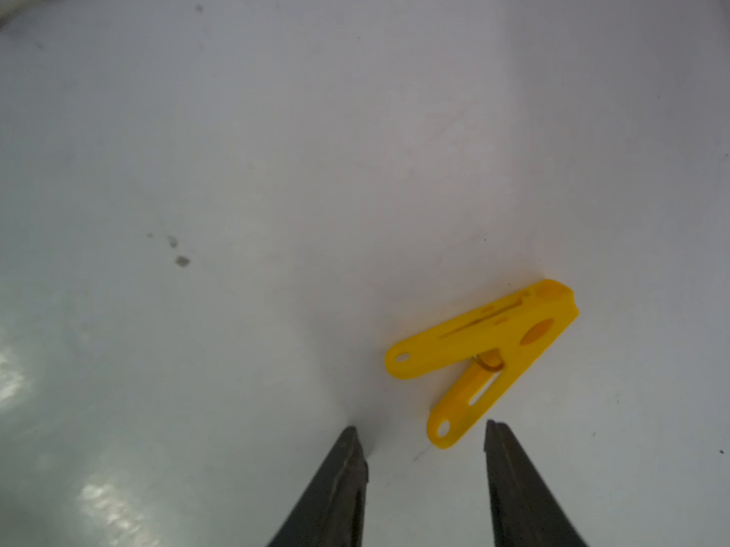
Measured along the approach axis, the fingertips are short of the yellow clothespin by 2 centimetres.
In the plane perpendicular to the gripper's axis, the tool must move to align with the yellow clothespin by 3 centimetres right and 2 centimetres up.
